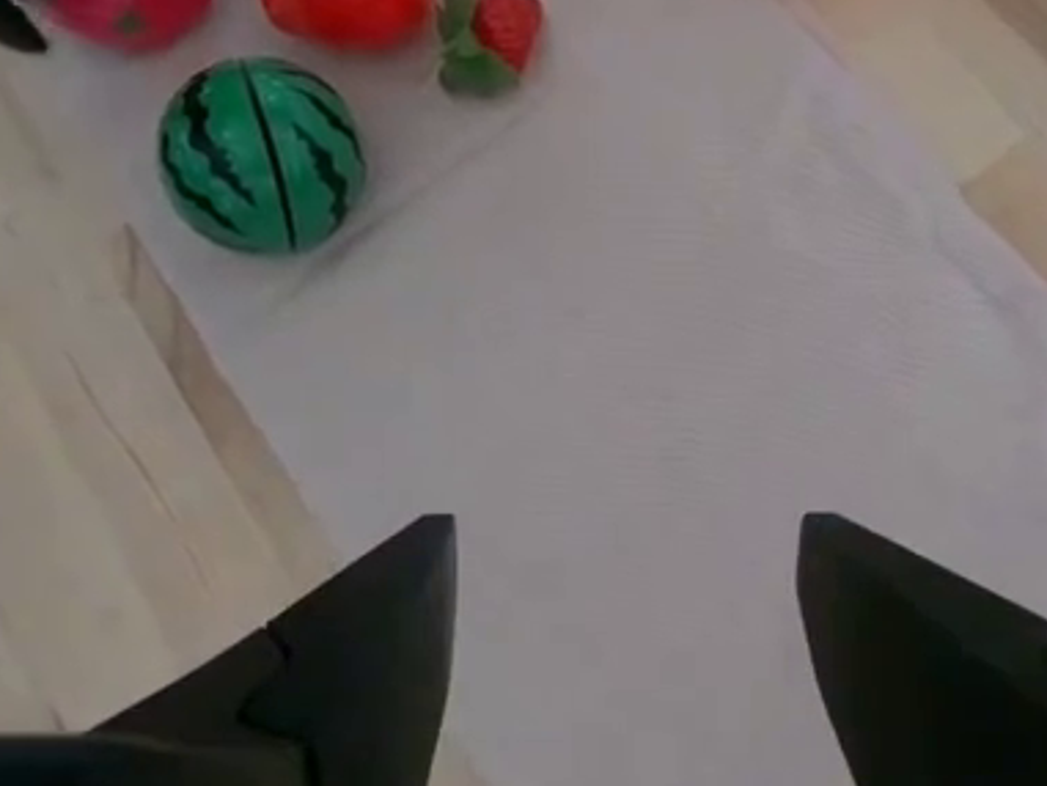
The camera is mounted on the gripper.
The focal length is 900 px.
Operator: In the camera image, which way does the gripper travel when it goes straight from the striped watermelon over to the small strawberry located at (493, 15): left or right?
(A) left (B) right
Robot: B
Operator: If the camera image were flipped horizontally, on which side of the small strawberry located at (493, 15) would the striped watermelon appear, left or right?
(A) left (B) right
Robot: B
